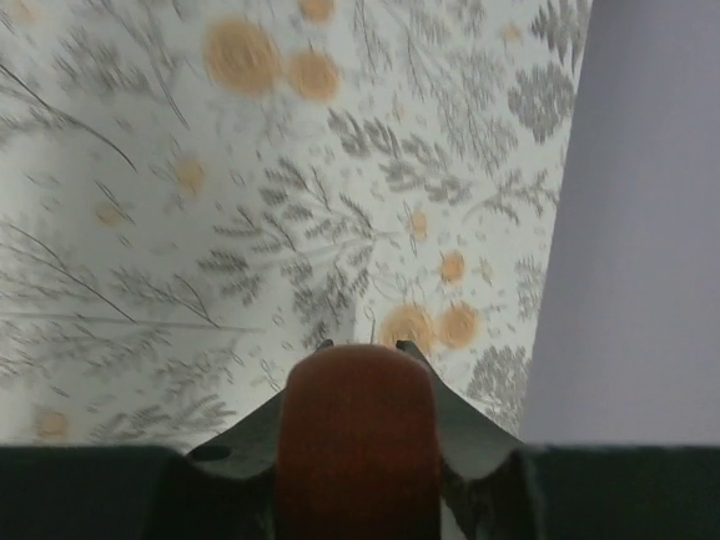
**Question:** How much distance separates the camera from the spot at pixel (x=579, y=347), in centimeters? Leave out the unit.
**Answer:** 39.1

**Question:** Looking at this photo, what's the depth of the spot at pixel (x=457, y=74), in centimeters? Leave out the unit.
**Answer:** 34.6

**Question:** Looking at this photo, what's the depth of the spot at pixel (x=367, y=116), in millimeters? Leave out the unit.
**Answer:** 315

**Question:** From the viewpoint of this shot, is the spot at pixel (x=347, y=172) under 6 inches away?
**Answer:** no

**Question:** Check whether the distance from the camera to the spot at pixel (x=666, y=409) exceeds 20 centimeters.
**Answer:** yes

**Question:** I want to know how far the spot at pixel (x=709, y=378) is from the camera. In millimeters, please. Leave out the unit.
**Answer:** 312

